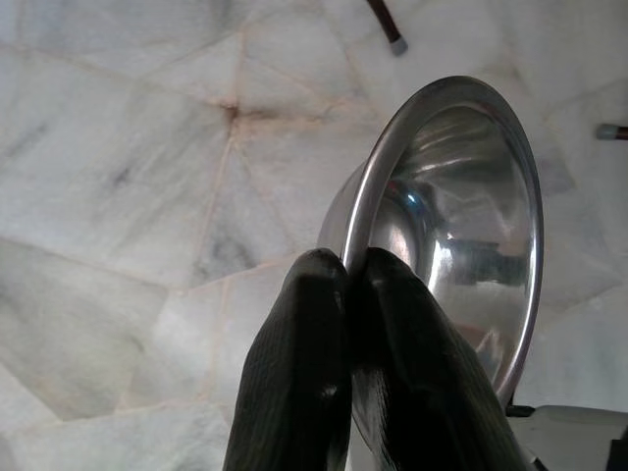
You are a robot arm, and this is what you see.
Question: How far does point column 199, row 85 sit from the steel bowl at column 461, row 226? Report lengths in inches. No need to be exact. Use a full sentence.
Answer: The Euclidean distance from the steel bowl at column 461, row 226 to point column 199, row 85 measures 25 inches.

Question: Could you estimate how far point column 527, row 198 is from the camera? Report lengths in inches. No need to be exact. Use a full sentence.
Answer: Point column 527, row 198 sits 7 inches from the camera.

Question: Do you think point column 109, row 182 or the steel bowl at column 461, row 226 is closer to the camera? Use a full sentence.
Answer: Weighing point column 109, row 182 against the steel bowl at column 461, row 226 for camera distance, the nearer is the steel bowl at column 461, row 226.

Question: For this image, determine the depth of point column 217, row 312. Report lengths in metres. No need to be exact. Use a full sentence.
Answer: Point column 217, row 312 has a depth from the camera of 0.67 metres.

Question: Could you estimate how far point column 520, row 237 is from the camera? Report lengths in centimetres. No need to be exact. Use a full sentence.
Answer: Measured from the camera, point column 520, row 237 is 18 centimetres away.

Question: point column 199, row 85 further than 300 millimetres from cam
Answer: yes

